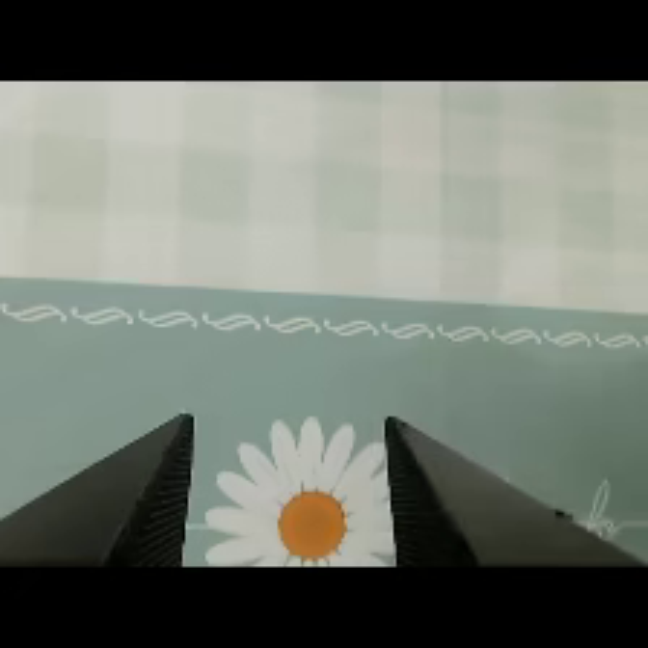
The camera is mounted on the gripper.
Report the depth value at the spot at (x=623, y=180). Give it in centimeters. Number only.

44.7

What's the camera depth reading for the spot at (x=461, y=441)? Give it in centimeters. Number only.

41.0

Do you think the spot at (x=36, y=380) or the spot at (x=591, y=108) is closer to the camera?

spot at (x=36, y=380)

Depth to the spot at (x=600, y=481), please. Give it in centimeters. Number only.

42.7

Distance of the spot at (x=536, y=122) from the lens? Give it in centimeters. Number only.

43.7

